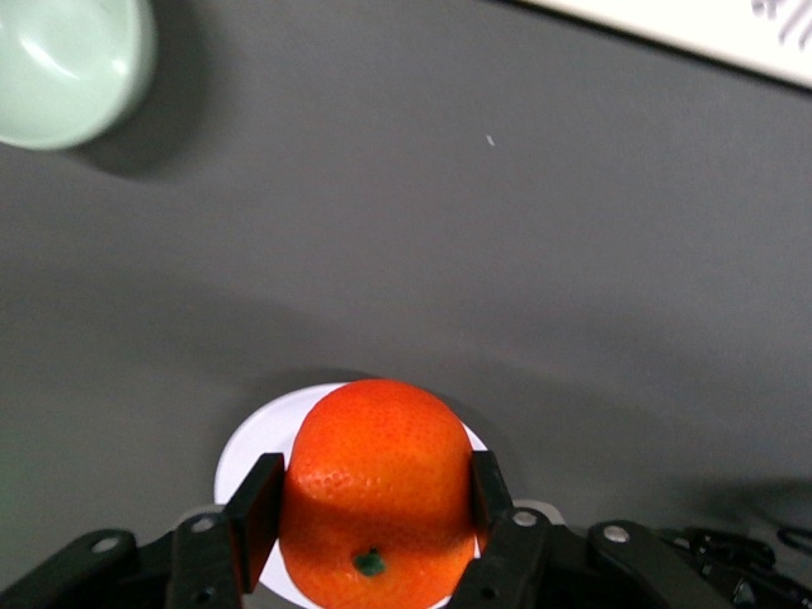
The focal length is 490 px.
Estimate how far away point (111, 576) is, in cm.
9.9
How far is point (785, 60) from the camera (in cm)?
28.4
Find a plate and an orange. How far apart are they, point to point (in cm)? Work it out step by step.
Plate: pixel (269, 430), depth ≈ 35.8 cm
Orange: pixel (376, 523), depth ≈ 13.4 cm
Offset in the image plane ≈ 9.8 cm
Depth offset = 35.8 − 13.4 = 22.4 cm
Total distance = √(offset in the image plane² + depth offset²) = √(9.8² + 22.4²) = 24.4 cm
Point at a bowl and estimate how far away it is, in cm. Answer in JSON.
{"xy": [78, 57], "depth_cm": 29.8}
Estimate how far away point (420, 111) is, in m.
0.308
